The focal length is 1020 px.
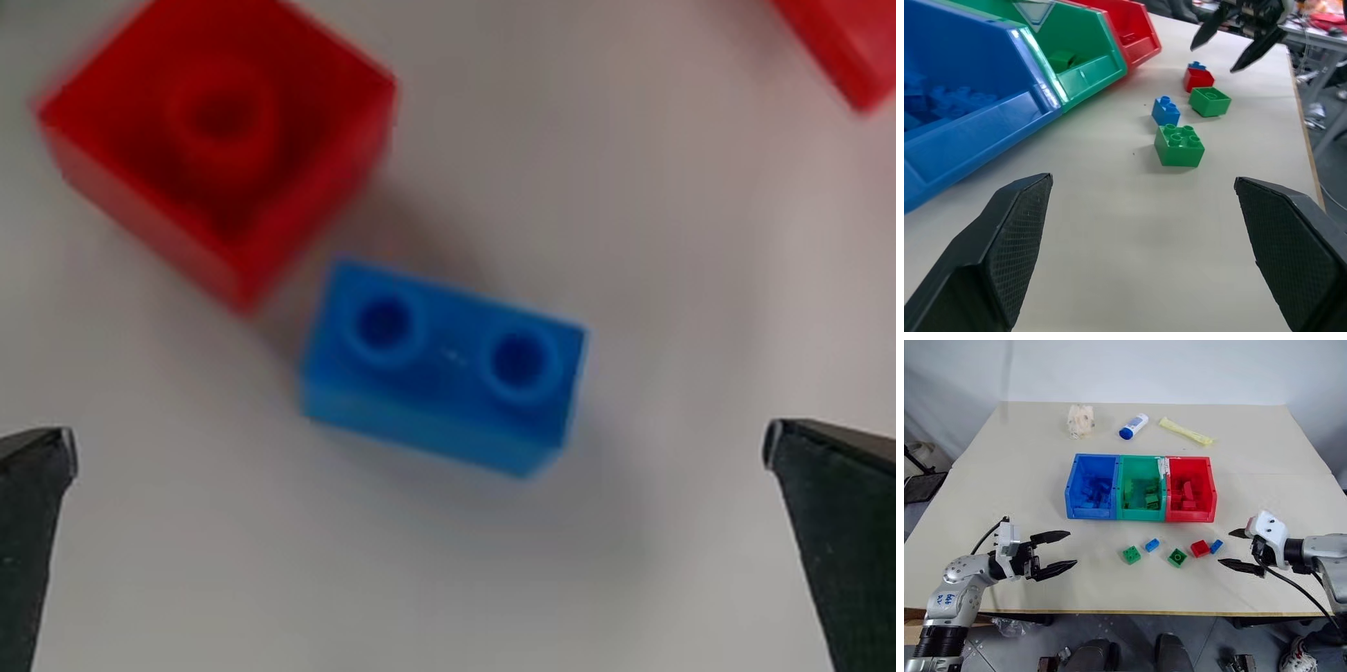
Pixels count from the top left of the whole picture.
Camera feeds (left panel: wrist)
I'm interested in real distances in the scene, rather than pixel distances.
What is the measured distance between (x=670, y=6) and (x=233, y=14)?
0.242 feet

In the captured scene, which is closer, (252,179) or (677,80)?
(252,179)

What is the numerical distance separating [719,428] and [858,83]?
0.050 metres

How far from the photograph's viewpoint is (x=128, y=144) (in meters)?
0.131

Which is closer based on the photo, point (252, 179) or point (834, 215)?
point (252, 179)

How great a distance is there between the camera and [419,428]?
0.130 m

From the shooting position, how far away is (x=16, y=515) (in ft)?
0.279

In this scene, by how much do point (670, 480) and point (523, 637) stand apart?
0.099 ft

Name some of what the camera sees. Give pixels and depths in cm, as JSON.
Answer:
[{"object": "red brick", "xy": [218, 125], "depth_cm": 13.2}, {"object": "small blue two-stud brick", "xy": [443, 367], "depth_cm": 12.4}]

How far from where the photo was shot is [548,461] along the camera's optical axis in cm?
12.9

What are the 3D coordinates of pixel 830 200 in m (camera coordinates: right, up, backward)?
(0.059, 0.021, -0.162)

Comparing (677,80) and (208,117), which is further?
(677,80)

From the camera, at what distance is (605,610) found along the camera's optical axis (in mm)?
138

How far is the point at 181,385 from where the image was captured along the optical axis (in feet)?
0.458

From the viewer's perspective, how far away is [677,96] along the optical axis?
16.4 cm

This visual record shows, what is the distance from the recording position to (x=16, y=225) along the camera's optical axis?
0.144 m

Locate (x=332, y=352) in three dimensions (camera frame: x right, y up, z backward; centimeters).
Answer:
(-1.4, -0.2, -12.4)

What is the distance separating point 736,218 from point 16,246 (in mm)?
107
